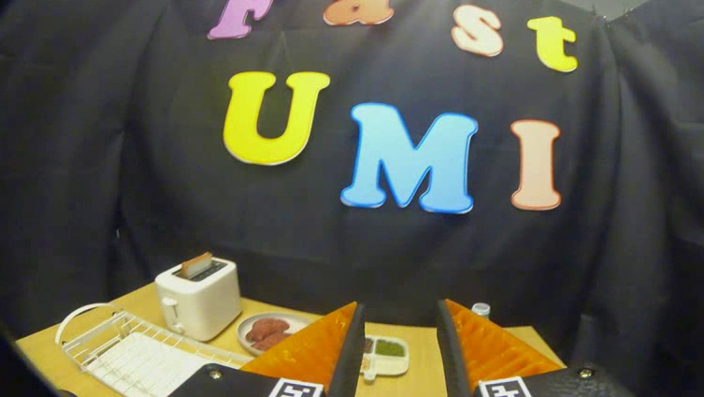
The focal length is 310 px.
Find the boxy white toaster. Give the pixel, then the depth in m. [199, 297], 0.553 meters
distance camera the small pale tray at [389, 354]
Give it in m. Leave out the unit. 0.616
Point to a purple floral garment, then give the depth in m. Not in the image
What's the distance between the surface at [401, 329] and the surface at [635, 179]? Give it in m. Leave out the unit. 0.877
